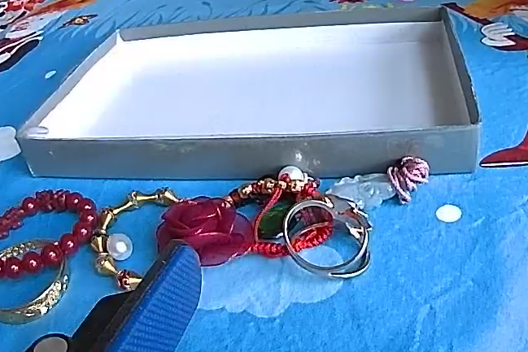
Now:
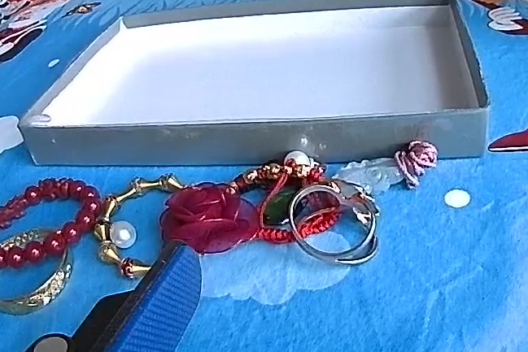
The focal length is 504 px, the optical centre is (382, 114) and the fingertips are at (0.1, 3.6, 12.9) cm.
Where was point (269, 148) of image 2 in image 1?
[264, 163]
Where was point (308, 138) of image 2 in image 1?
[302, 154]
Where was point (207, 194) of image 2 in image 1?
[203, 208]
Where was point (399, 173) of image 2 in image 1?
[392, 188]
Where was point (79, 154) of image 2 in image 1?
[76, 167]
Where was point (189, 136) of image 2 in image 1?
[185, 150]
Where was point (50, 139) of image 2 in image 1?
[47, 151]
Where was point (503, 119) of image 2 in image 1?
[494, 136]
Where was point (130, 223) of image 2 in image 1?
[127, 236]
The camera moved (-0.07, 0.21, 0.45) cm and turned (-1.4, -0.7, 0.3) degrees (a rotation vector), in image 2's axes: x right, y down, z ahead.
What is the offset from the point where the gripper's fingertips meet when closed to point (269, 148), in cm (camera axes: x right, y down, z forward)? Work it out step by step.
Match in image 1: (264, 163)
Lens distortion: small
With the camera's turn undone = (264, 163) rotated by (1.4, 0.7, -0.3) degrees = (271, 151)
Shift in y = 151 − 148 = 3 px, too small to triangulate
Depth by eye ≈ 26.5 cm
Right of the camera = (x − centre x) × depth ÷ focal length = (269 − 382) × 26.5 ÷ 504 = -5.9 cm
Down from the camera = (y − centre y) × depth ÷ focal length = (148 − 114) × 26.5 ÷ 504 = 1.8 cm
Offset = (right, down, depth) − fingertips = (-5.9, 1.8, 26.5) − (0.1, 3.6, 12.9) = (-6.0, -1.8, 13.6) cm
Between the fingers? no
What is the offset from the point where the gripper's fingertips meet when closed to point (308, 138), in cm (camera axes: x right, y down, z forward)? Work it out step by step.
Match in image 1: (302, 154)
Lens distortion: small
With the camera's turn undone = (302, 154) rotated by (1.4, 0.7, -0.3) degrees = (309, 142)
Shift in y = 142 − 138 = 4 px, too small to triangulate
Depth by eye ≈ 26.2 cm
Right of the camera = (x − centre x) × depth ÷ focal length = (308 − 382) × 26.2 ÷ 504 = -3.8 cm
Down from the camera = (y − centre y) × depth ÷ focal length = (138 − 114) × 26.2 ÷ 504 = 1.2 cm
Offset = (right, down, depth) − fingertips = (-3.8, 1.2, 26.2) − (0.1, 3.6, 12.9) = (-3.9, -2.4, 13.3) cm
Between the fingers? no
